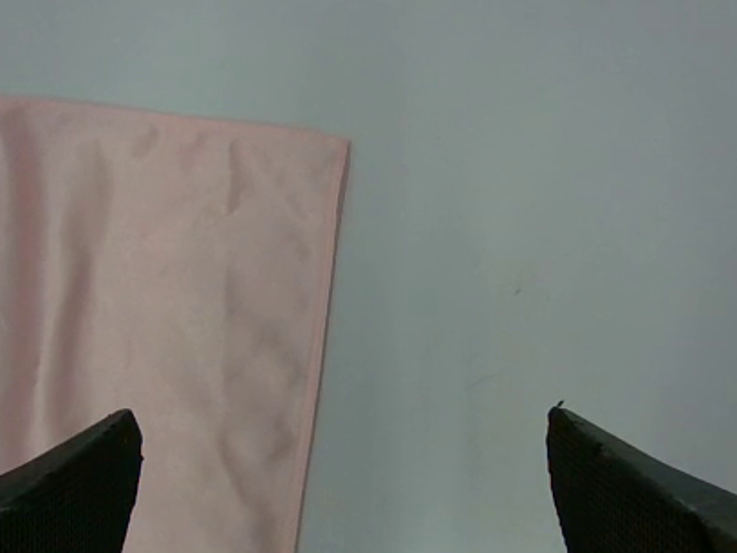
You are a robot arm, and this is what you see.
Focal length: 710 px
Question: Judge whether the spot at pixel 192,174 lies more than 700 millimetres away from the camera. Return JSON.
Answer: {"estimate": false}

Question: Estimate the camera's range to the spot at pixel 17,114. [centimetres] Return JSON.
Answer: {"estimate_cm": 40.2}

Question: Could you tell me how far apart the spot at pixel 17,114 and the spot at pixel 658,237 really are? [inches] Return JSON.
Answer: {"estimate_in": 14.4}

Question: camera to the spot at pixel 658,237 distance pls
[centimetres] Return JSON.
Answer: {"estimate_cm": 39.0}

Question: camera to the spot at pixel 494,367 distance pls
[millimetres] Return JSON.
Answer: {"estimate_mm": 367}

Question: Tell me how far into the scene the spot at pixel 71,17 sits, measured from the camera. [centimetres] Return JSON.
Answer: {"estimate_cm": 42.3}

